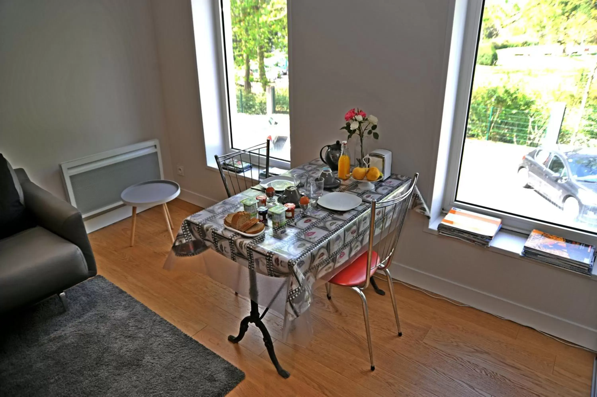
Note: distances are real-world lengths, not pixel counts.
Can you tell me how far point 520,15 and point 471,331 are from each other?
1.69m

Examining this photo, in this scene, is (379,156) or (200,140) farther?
(200,140)

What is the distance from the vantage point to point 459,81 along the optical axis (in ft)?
7.54

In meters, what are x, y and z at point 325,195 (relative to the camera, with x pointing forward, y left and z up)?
(2.12, -0.14, 0.02)

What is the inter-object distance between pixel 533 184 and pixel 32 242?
2886 millimetres

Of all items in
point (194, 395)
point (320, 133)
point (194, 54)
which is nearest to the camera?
point (194, 395)

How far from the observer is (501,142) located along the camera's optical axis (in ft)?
7.50

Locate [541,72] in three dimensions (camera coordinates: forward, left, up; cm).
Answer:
(207, -125, 65)

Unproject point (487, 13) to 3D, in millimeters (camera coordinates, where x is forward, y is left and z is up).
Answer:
(2141, -996, 979)

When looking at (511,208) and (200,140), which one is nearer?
(511,208)

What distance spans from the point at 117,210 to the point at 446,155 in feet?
8.88

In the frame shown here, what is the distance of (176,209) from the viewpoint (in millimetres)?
3762

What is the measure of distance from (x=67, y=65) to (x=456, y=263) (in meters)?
3.03

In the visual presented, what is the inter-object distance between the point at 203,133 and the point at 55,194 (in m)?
1.24

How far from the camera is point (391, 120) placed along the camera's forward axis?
94.7 inches

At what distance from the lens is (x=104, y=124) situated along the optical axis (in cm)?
330

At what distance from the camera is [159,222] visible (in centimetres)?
350

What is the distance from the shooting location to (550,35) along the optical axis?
201cm

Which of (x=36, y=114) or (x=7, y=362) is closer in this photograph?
(x=7, y=362)

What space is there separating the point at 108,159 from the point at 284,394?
237 cm

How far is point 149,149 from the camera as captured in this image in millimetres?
3588

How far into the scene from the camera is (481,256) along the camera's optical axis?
232 cm

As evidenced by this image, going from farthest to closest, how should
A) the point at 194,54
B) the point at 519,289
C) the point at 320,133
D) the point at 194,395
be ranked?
1. the point at 194,54
2. the point at 320,133
3. the point at 519,289
4. the point at 194,395
